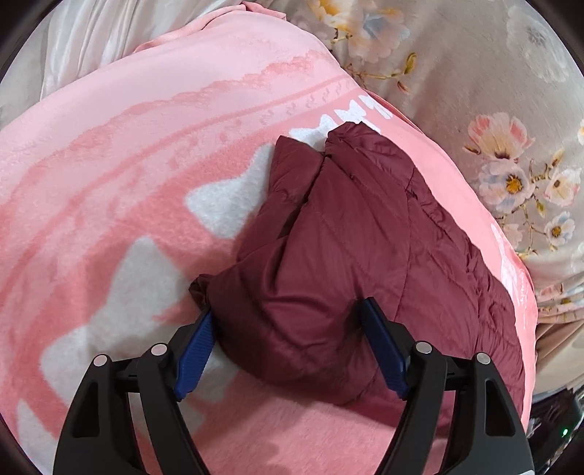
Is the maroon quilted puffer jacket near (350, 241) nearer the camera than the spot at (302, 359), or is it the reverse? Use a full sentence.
Looking at the maroon quilted puffer jacket near (350, 241) and the spot at (302, 359), what sits nearer the lens is the spot at (302, 359).
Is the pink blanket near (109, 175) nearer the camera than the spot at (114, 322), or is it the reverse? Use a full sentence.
Looking at the pink blanket near (109, 175) and the spot at (114, 322), what sits nearer the lens is the spot at (114, 322).
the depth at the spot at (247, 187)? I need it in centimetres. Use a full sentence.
The distance from the camera to the spot at (247, 187) is 17.4 centimetres.
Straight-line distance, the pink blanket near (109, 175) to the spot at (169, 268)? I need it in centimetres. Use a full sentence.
The estimated distance from the spot at (169, 268) to the pink blanket near (109, 175) is 9.3 centimetres.
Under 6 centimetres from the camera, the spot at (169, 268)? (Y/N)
N
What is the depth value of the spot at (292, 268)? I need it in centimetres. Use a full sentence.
From where the picture was taken, the spot at (292, 268) is about 11.1 centimetres away.
